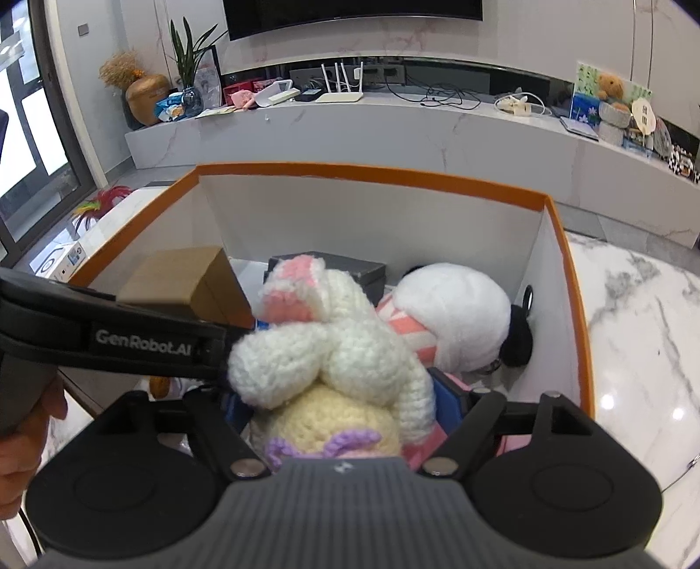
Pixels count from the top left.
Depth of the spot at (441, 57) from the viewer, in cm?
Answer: The camera is 110.6 cm from the spot at (441, 57).
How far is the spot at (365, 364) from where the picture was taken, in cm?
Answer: That's 10.6 cm.
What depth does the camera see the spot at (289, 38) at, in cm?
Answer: Approximately 124.1 cm.
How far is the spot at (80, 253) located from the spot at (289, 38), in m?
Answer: I'd say 1.501 m.
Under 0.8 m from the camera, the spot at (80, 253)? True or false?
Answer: True
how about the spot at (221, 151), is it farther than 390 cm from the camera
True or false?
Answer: False
